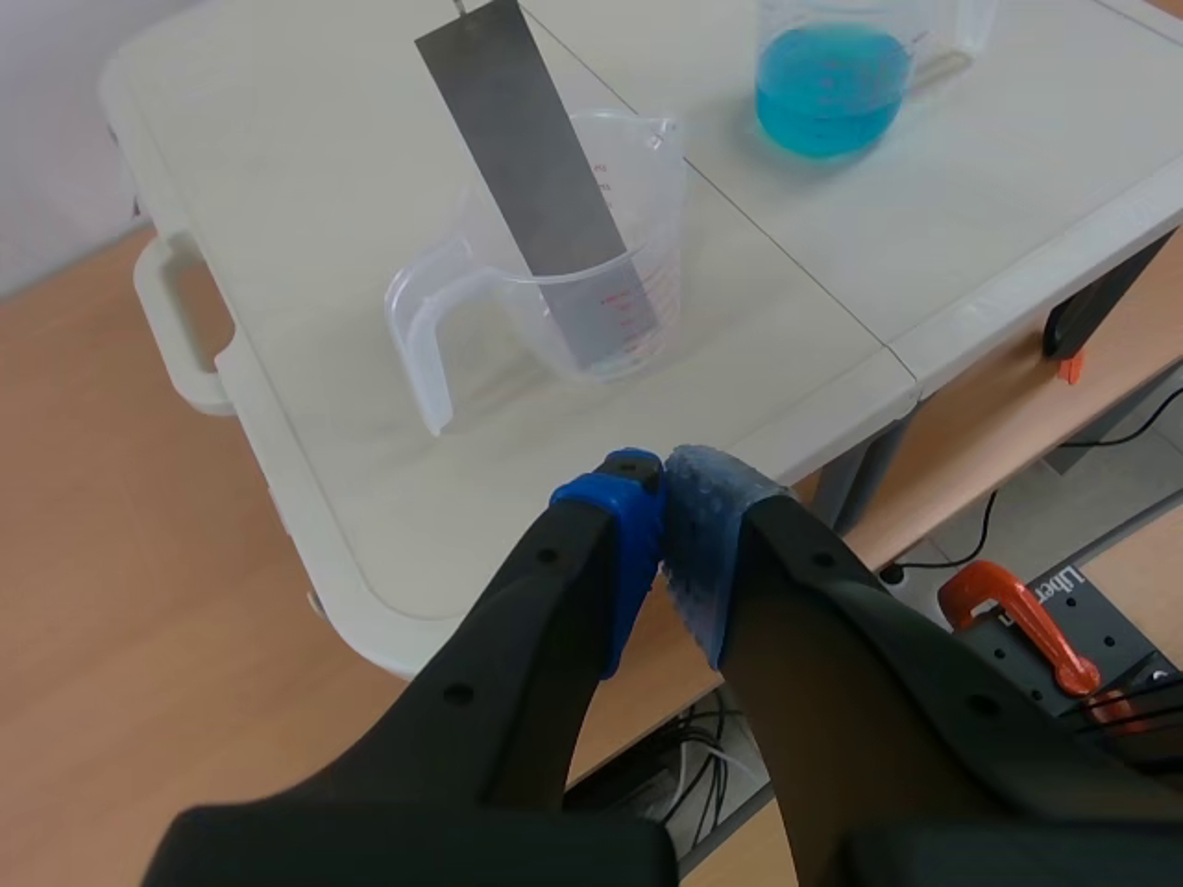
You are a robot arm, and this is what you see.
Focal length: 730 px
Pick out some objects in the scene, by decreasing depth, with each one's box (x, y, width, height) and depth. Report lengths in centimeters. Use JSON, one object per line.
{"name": "red clamp", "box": [1057, 349, 28, 37], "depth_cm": 54.4}
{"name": "red clamp", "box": [937, 562, 165, 135], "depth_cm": 47.7}
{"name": "clear plastic measuring cup", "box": [756, 0, 240, 157], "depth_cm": 34.3}
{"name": "clear plastic measuring cup", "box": [386, 111, 300, 323], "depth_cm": 29.4}
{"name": "gray metal plate", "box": [416, 0, 240, 368], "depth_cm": 28.5}

